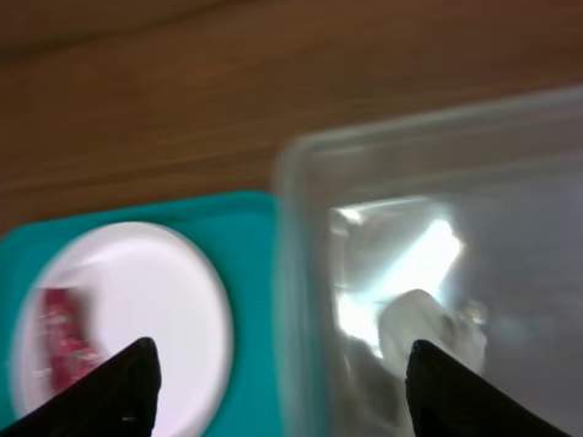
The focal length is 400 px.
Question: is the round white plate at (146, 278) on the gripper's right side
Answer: no

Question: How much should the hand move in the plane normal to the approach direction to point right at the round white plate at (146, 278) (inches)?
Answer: 4.3 inches left and 4.3 inches down

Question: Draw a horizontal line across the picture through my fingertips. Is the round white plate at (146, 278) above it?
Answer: yes

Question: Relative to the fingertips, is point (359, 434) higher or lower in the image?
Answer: lower

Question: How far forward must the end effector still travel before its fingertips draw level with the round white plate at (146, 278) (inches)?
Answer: about 7.8 inches

